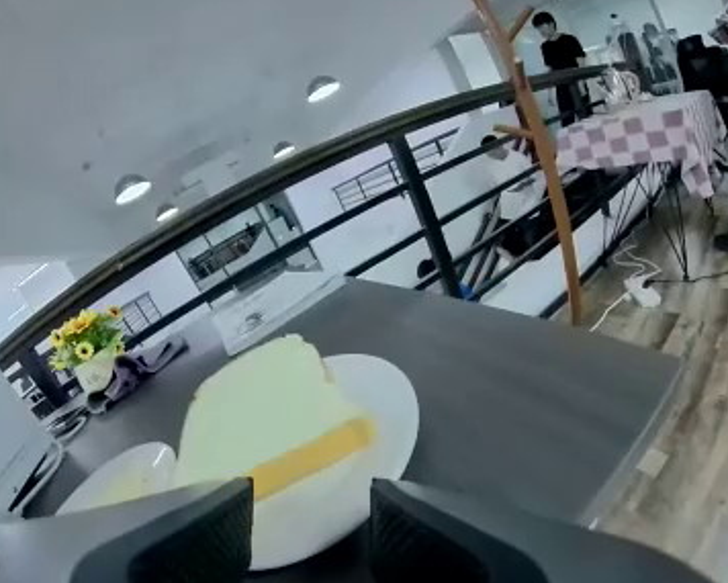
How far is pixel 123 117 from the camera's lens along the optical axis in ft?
9.989

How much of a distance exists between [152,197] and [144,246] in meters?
5.001

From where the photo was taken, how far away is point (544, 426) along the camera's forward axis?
4.66 inches

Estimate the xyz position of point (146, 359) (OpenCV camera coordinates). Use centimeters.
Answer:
(-41.5, 12.2, 49.2)

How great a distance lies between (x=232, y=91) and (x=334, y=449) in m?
5.226

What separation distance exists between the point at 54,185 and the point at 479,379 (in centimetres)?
510.8

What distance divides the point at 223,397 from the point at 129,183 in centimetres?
436.9

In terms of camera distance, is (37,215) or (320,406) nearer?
(320,406)

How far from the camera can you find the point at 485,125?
3044 millimetres

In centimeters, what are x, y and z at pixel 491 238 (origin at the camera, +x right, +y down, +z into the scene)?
(53.5, -22.7, 128.4)

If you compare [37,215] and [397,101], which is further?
[397,101]

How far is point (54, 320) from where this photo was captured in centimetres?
61.3

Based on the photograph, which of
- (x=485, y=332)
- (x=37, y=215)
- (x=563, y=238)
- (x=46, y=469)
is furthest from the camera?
(x=37, y=215)

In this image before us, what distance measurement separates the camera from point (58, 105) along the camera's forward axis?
2.128 metres

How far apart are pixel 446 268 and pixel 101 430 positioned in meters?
1.149

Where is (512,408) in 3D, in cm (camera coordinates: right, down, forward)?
(7.1, 5.2, 13.5)

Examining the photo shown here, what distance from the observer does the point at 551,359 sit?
0.500ft

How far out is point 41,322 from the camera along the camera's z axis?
59.0 cm

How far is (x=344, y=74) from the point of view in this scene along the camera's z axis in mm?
4612

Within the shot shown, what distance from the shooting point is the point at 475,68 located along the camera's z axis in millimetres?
3998

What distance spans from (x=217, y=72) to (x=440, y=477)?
199.45 inches

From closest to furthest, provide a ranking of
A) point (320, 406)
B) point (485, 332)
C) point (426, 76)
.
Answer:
1. point (320, 406)
2. point (485, 332)
3. point (426, 76)

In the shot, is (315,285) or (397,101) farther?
(397,101)
